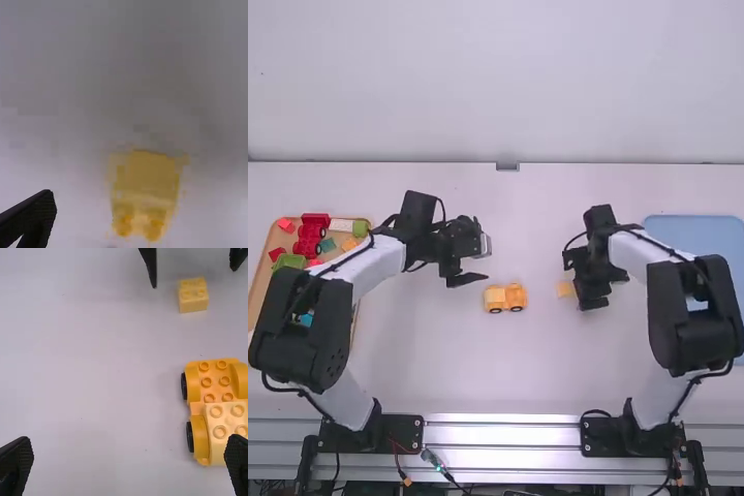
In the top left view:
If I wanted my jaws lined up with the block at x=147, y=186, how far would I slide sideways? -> Left: 0.1 inches
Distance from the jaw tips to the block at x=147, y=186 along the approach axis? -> 0.5 inches
